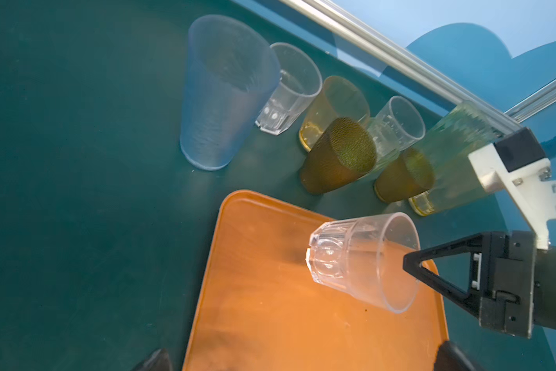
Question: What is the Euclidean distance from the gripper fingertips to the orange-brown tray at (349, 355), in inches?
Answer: 10.6

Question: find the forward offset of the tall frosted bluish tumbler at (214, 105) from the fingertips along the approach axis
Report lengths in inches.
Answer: 7.2

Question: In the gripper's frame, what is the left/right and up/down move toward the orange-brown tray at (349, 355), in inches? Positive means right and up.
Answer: [2.5, -8.4]

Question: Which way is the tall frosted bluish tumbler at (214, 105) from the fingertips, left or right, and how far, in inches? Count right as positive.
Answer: -2.9

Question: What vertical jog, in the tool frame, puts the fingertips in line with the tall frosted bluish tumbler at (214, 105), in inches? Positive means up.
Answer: 2.2

